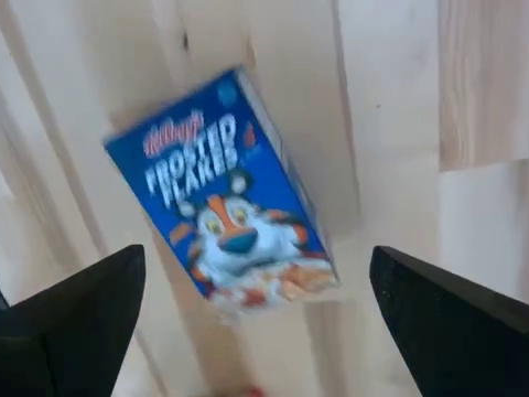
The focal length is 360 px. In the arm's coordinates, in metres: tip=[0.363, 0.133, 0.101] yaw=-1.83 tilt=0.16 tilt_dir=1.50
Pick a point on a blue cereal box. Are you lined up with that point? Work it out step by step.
Blue cereal box: at (225, 189)
Where the gripper would land: (268, 195)
Error right in the picture: about -0.019 m
Error up in the picture: about 0.003 m
Picture right, in the arm's axes = (cos(yaw), sin(yaw)) = (cos(-1.83), sin(-1.83)) = (-0.256, -0.967)
Picture up, in the arm's axes = (-sin(yaw), cos(yaw)) = (0.967, -0.256)
Move = error right * picture right + error up * picture up = -0.019 * (-0.256, -0.967) + 0.003 * (0.967, -0.256) = (0.008, 0.018) m
Target = tip + move = (0.363, 0.133) + (0.008, 0.018) = (0.371, 0.151) m
Length of the move = sqrt(0.008^2 + 0.018^2) = 0.01970 m
Lined up (within 0.02 m)? 0.01970 < 0.02, so yes
